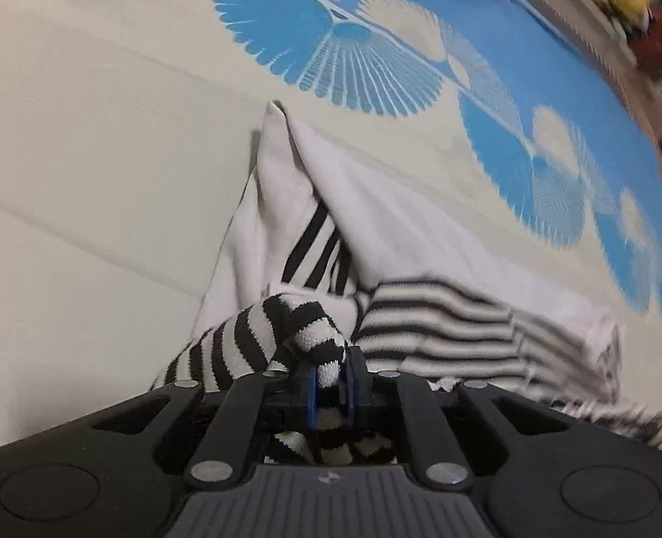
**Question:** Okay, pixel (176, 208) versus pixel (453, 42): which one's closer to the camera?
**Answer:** pixel (176, 208)

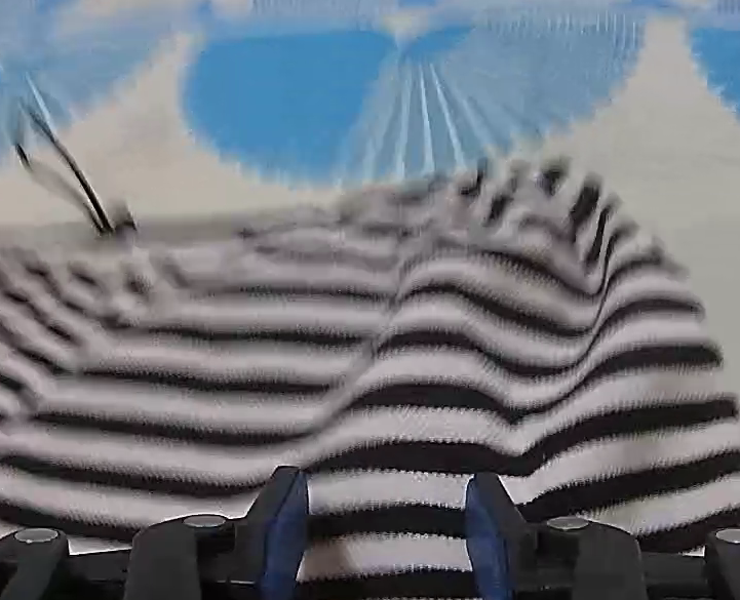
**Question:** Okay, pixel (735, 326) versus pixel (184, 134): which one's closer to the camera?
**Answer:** pixel (735, 326)

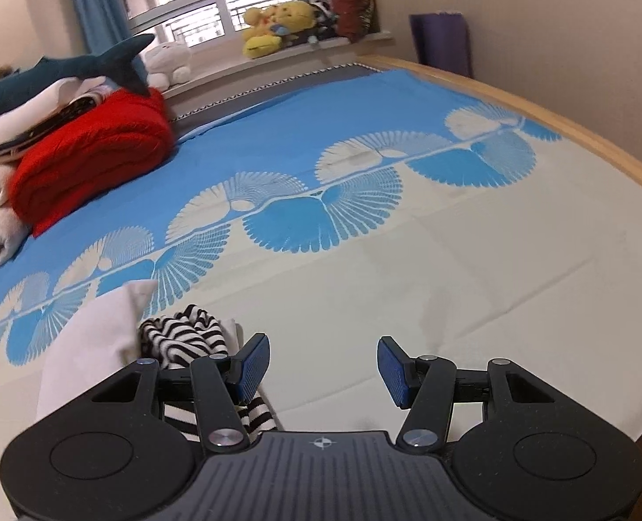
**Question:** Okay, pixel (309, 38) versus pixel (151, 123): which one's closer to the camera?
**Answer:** pixel (151, 123)

